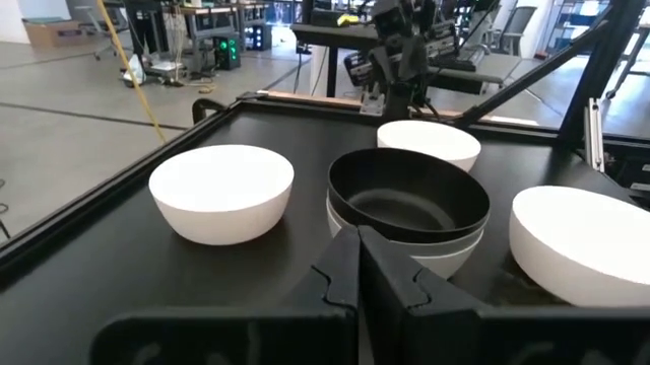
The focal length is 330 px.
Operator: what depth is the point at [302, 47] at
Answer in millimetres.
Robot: Depth: 1304mm.
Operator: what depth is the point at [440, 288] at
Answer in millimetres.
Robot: Depth: 65mm.
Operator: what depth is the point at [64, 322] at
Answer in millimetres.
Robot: Depth: 272mm.
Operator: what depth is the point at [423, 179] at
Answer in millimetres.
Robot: Depth: 388mm.
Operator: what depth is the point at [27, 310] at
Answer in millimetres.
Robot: Depth: 280mm.
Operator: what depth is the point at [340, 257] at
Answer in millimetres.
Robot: Depth: 80mm.
